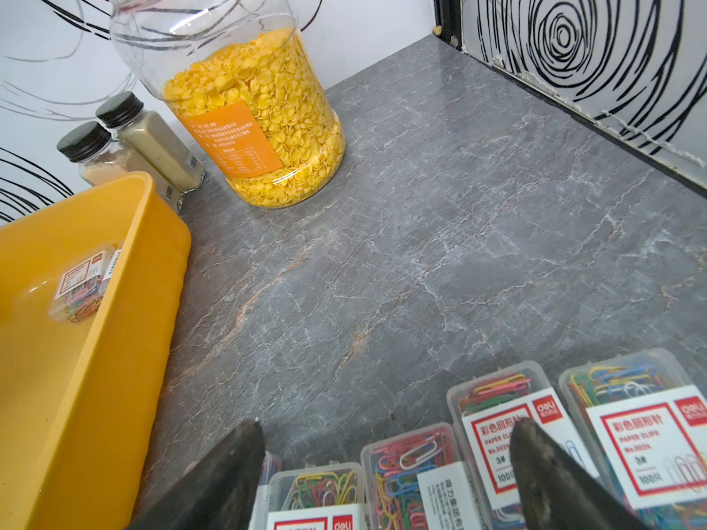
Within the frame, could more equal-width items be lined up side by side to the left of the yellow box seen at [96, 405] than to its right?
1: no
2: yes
1

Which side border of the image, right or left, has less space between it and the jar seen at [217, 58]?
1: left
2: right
1

